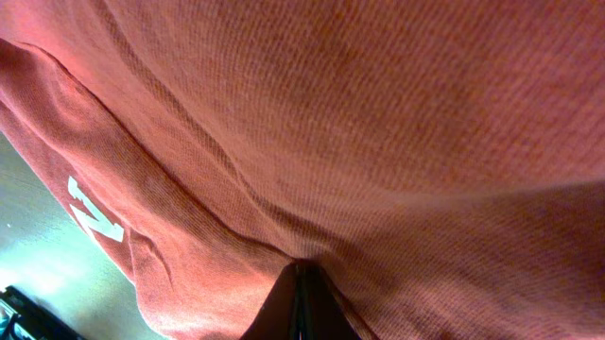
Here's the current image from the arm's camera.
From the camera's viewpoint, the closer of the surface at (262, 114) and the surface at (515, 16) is the surface at (515, 16).
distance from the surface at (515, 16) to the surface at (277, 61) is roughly 1.6 inches
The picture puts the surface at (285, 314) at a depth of 2.5 inches.
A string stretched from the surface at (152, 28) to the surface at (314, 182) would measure 2.2 inches.
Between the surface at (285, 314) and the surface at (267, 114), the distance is 1.7 inches.
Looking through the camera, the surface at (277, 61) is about 2.5 inches away.
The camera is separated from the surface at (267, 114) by 2.7 inches.
